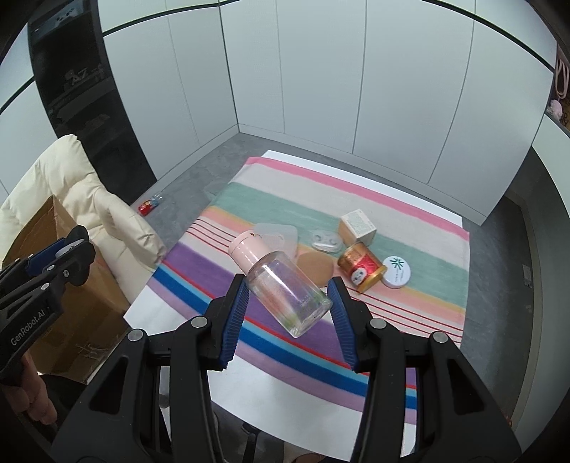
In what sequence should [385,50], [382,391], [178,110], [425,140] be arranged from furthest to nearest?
1. [178,110]
2. [425,140]
3. [385,50]
4. [382,391]

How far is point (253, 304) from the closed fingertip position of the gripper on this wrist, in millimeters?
220

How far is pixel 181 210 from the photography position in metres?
1.10

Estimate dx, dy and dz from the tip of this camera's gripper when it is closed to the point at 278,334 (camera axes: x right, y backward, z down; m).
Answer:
(-0.012, -0.165, 0.125)

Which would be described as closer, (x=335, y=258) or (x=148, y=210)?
(x=335, y=258)

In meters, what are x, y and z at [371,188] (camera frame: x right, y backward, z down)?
(0.196, -0.473, -0.083)

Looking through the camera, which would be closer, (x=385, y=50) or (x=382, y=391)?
(x=382, y=391)

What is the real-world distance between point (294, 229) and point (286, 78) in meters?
1.06

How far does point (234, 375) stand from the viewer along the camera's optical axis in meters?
0.26

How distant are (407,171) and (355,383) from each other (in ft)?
3.61

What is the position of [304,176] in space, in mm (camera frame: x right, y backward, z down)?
(44, -505, -113)

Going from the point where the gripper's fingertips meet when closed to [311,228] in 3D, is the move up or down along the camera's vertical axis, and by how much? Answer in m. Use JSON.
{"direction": "up", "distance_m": 0.029}

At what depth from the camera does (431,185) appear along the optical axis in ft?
3.25

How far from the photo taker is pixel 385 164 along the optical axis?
109.1 cm

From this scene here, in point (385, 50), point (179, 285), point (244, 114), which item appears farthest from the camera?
point (244, 114)

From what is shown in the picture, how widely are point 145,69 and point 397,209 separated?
4.085 feet

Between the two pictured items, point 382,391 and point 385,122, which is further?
point 385,122

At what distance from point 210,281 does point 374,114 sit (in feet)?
3.38

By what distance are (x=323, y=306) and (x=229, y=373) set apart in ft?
0.83

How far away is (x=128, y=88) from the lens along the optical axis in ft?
2.34

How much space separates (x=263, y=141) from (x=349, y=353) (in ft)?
4.98

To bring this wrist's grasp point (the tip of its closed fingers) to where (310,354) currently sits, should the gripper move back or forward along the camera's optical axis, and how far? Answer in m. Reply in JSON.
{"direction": "forward", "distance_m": 0.144}

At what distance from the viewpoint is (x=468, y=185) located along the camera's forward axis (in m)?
0.83

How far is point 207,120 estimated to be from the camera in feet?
4.17

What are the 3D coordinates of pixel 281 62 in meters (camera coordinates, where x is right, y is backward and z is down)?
(-0.019, -0.973, -0.890)

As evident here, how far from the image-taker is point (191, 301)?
32.8 centimetres

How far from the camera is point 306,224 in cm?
41.8
